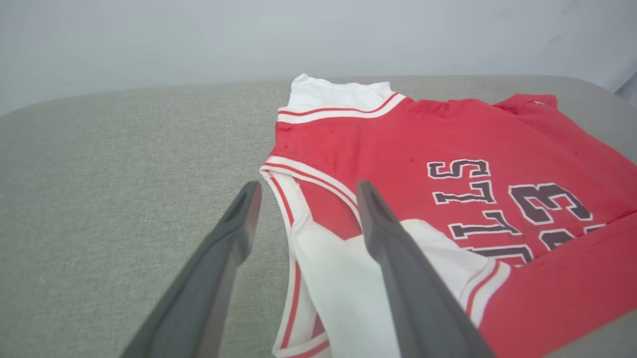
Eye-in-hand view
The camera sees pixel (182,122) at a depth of 279 mm.
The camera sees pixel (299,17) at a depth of 443 mm.
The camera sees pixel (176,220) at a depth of 194 mm.
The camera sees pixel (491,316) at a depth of 164 mm.
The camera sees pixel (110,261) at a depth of 170 mm.
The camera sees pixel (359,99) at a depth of 315 mm.
